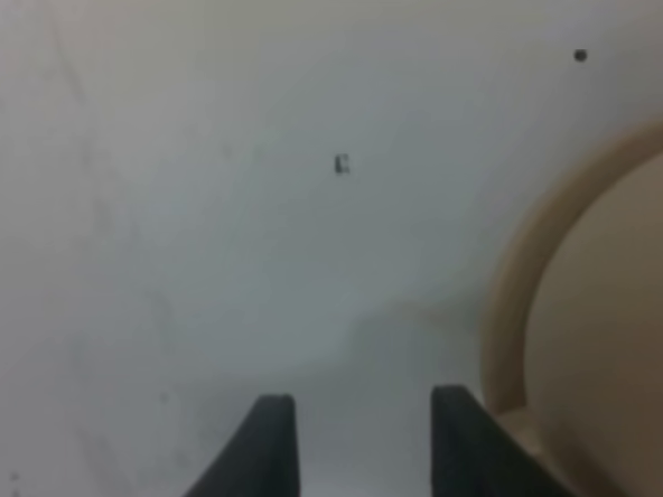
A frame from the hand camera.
Estimate the distance between the camera and the spot at pixel (62, 16). Reply in plain English.
Along the camera's viewing axis, the spot at pixel (62, 16) is 15.3 centimeters out.
please estimate depth for the spot at pixel (6, 352)
Reply in plain English.
The z-distance from the camera to the spot at pixel (6, 352) is 16.6 centimeters.
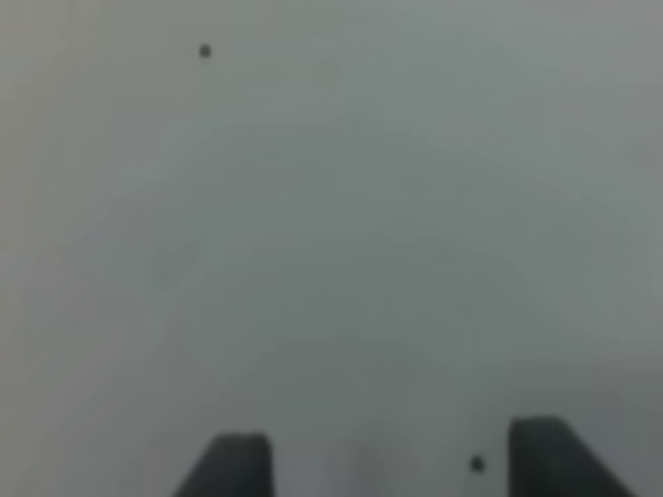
Estimate the distance between the camera and the spot at pixel (501, 39). Reply in plain English.
Along the camera's viewing axis, the spot at pixel (501, 39) is 24.5 centimeters out.
please estimate depth for the spot at pixel (43, 458)
Reply in plain English.
The z-distance from the camera to the spot at pixel (43, 458) is 19.9 centimeters.
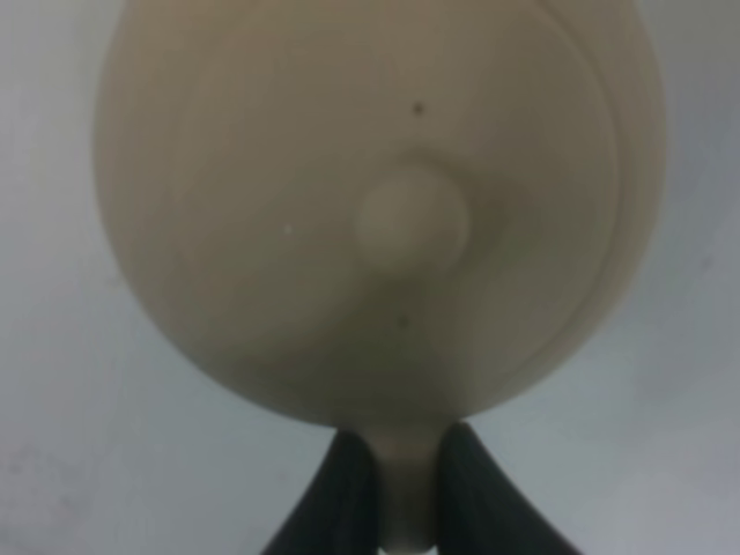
Estimate the distance between the camera and the spot at pixel (4, 175). Reply in plain English.
Along the camera's viewing axis, the spot at pixel (4, 175) is 15.6 centimeters out.
please estimate depth for the spot at pixel (680, 327)
Reply in plain English.
The z-distance from the camera to the spot at pixel (680, 327) is 17.1 centimeters.
